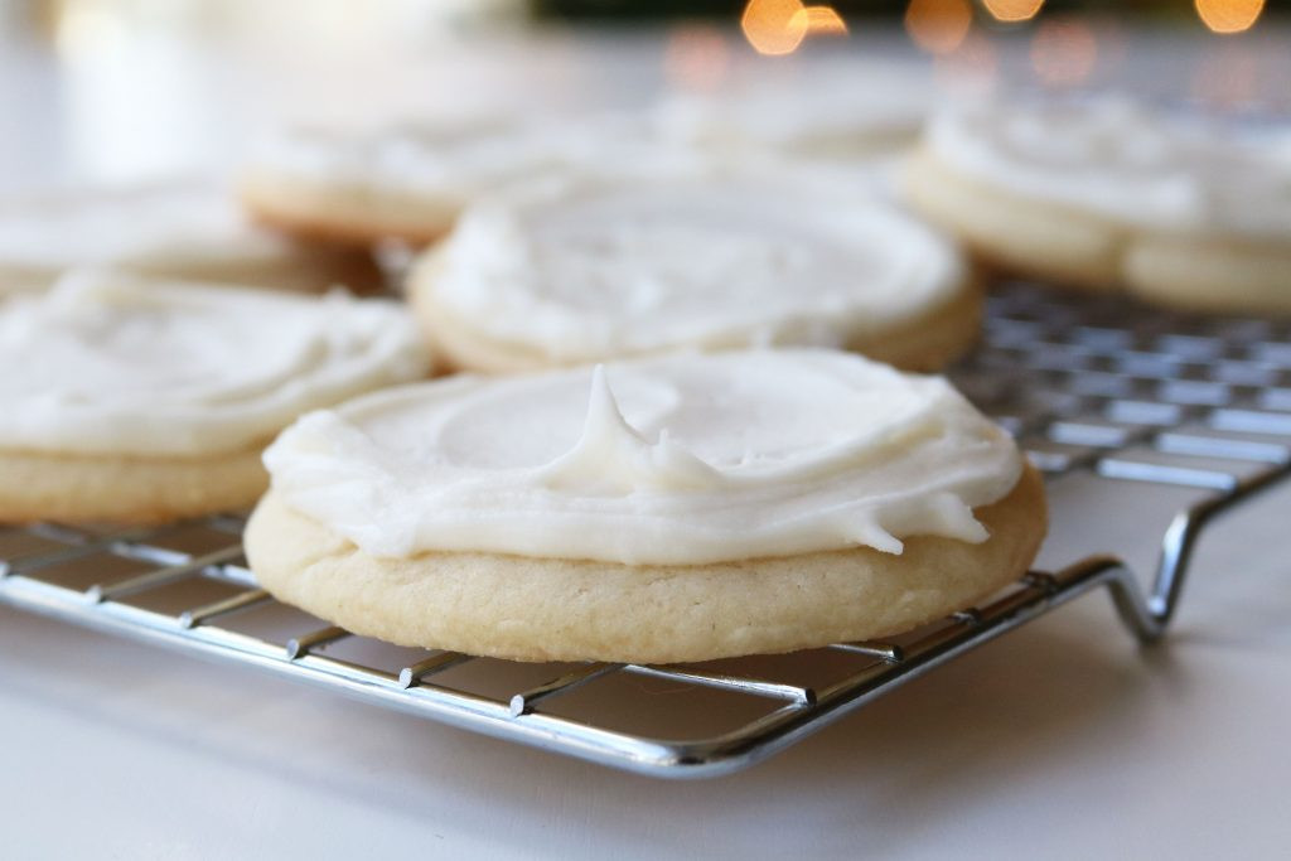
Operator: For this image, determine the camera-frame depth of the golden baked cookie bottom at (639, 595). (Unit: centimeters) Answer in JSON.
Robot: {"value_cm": 22.0}
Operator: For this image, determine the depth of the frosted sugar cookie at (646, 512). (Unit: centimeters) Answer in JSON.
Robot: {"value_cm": 22.3}
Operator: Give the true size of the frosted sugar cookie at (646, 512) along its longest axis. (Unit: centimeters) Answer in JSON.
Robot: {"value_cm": 7.5}
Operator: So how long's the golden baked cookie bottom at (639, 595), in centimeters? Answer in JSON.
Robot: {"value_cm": 7.0}
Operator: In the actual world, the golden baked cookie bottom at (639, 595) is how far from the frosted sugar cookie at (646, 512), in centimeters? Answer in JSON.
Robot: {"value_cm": 0.8}
